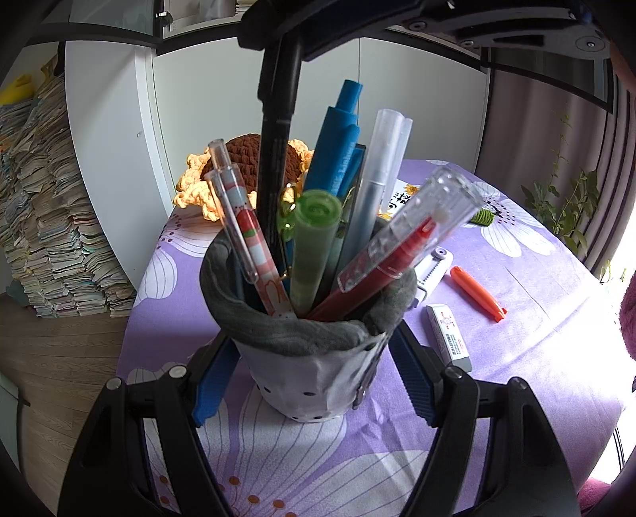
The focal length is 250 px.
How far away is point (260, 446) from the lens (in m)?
0.103

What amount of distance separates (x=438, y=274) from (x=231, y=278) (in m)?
0.177

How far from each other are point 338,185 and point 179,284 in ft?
0.622

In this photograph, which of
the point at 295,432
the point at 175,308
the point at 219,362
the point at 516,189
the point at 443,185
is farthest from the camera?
the point at 516,189

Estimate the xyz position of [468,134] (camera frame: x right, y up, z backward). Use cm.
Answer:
(54.7, 46.1, -68.6)

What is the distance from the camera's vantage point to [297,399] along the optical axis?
3.27 inches

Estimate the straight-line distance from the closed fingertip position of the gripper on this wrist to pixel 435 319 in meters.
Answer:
0.092

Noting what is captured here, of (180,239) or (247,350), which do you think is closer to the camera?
(247,350)

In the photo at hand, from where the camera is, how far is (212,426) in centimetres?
10.8

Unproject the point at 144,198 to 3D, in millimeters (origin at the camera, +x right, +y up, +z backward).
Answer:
(-449, 157, -492)

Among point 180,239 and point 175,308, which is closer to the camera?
point 175,308

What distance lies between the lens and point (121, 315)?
2.438 ft

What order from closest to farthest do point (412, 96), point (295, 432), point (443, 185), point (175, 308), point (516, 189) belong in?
point (443, 185), point (295, 432), point (175, 308), point (412, 96), point (516, 189)

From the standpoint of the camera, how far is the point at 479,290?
0.179m

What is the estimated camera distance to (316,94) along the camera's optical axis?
51.7 cm

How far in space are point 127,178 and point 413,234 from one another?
26.13 inches

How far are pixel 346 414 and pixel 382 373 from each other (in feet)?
0.118

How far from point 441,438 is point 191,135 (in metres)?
0.676

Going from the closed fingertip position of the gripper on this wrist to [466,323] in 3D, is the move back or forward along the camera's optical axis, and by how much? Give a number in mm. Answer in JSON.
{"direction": "forward", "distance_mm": 35}

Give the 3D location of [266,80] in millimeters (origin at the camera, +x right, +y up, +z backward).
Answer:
(-17, 59, -63)

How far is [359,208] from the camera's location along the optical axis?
0.085 metres

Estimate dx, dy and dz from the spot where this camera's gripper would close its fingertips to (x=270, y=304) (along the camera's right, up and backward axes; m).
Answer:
(-0.016, 0.020, 0.054)

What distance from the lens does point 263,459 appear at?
97 millimetres

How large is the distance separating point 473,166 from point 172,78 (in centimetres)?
105.0

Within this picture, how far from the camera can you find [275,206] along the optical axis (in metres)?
0.083

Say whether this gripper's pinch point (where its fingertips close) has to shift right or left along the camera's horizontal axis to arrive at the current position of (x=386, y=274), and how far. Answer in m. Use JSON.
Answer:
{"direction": "right", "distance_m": 0.018}

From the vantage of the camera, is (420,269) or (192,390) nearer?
(192,390)
